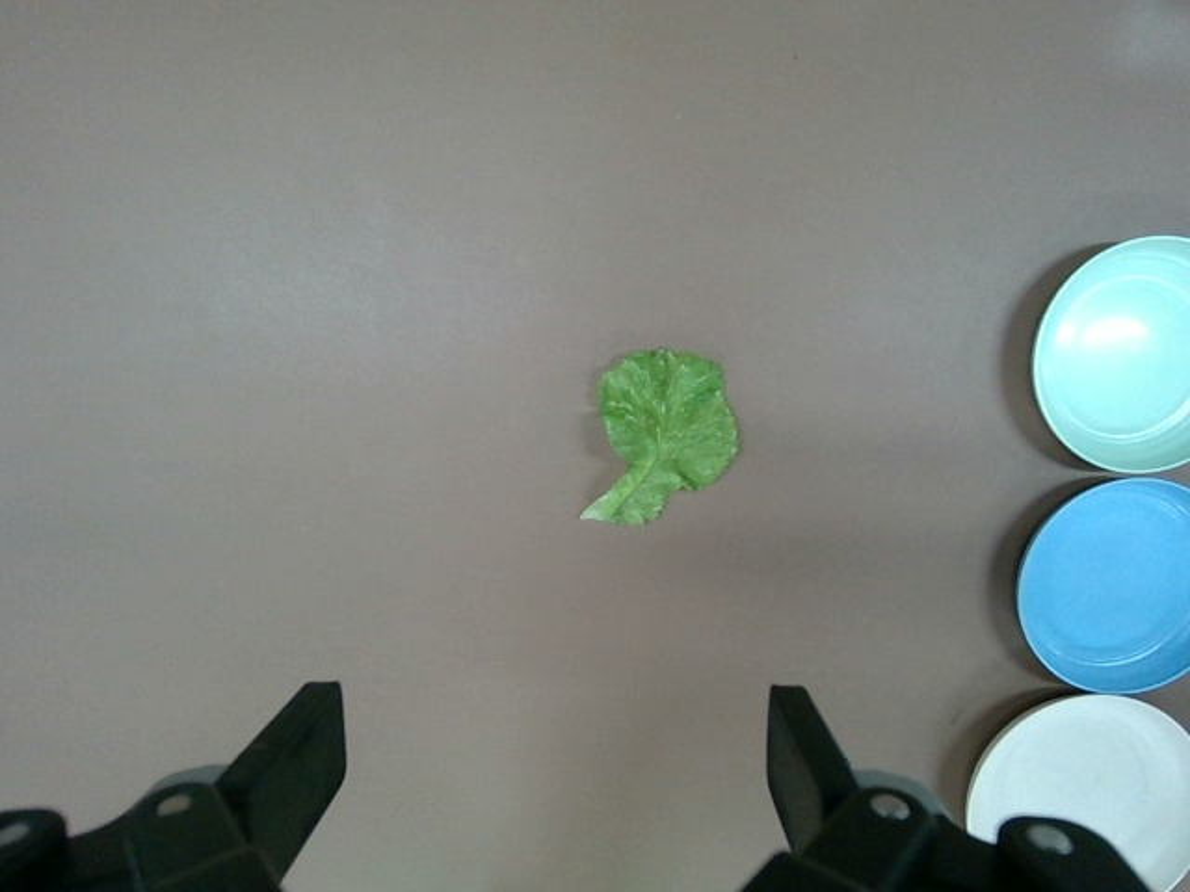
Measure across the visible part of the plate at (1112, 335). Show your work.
Physical span ≈ 18.6 cm
Edges: (1110, 248), (1110, 469)
Apparent span = 469 − 248 = 221 px
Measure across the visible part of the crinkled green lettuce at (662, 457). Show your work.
Physical span ≈ 14.1 cm
Edges: (654, 518), (677, 354)
Apparent span = √((677 − 654)² + (518 − 354)²) = 166 px
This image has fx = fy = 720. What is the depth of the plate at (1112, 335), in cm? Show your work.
Depth = focal length × physical span / apparent span = 720 × 18.6 / 221 = 60.6 cm
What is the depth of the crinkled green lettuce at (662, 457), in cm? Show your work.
Depth = focal length × physical span / apparent span = 720 × 14.1 / 166 = 61.2 cm
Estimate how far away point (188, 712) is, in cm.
64.6
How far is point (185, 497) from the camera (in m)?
0.62
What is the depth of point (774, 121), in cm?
59.2
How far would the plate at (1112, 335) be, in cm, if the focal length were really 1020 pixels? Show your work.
Depth = focal length × physical span / apparent span = 1020 × 18.6 / 221 = 85.8 cm
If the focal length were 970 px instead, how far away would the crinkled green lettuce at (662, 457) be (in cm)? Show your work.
Depth = focal length × physical span / apparent span = 970 × 14.1 / 166 = 82.4 cm
